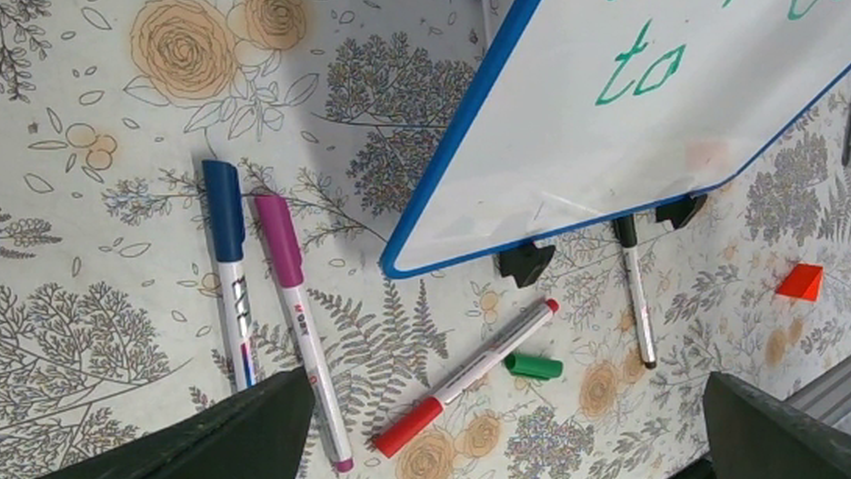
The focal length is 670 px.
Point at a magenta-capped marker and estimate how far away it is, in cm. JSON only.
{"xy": [274, 209], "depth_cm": 28.6}
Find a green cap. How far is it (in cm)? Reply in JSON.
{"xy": [526, 365], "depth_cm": 41.0}
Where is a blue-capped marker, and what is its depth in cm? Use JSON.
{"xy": [219, 170], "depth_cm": 26.7}
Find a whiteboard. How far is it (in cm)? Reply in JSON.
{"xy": [687, 25], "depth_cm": 25.9}
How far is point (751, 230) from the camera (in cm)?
57.9
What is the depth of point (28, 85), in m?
0.23
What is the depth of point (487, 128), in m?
0.24
